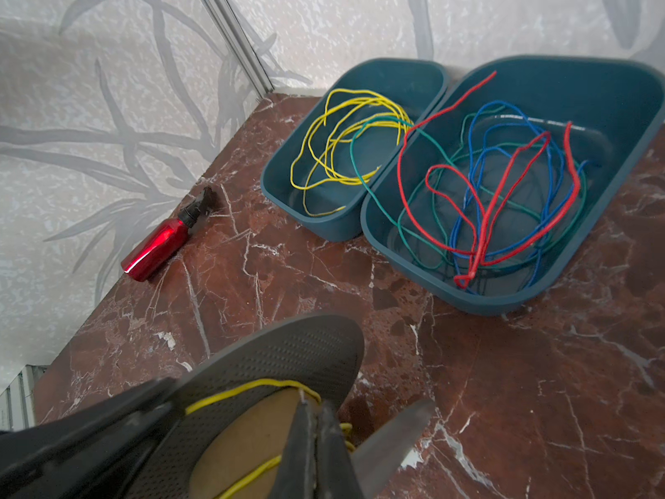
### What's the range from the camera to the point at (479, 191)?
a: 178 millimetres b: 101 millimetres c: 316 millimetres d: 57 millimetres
c

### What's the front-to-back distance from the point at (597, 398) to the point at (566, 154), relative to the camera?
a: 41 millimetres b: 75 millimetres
b

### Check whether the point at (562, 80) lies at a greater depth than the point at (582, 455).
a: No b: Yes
b

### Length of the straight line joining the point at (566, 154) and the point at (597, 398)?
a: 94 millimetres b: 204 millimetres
b

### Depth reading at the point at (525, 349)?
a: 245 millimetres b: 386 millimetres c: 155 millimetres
a

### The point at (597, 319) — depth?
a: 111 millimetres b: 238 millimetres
b

